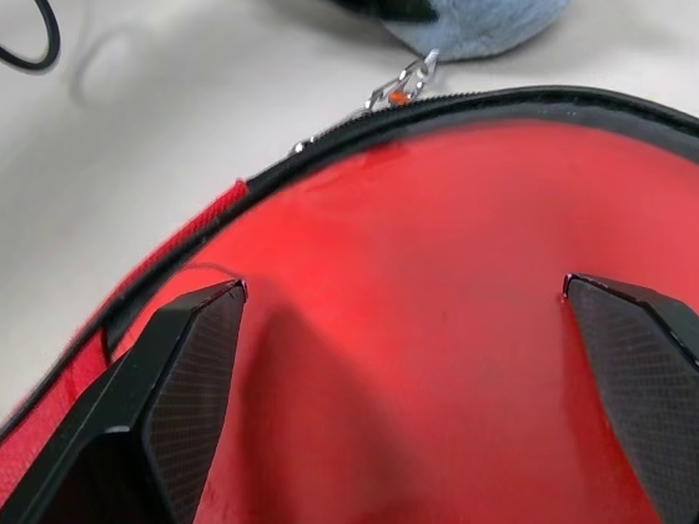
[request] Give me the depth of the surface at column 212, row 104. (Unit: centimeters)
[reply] Looks like 18.4 centimeters.
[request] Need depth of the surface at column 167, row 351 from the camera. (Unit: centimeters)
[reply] 7.0 centimeters from the camera.
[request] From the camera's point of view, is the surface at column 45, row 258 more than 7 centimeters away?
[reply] Yes.
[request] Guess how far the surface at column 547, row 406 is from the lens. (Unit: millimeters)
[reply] I'd estimate 94 millimeters.
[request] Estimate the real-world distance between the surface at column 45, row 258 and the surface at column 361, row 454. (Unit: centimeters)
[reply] 12.0 centimeters
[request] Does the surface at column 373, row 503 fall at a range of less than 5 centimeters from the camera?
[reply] No.
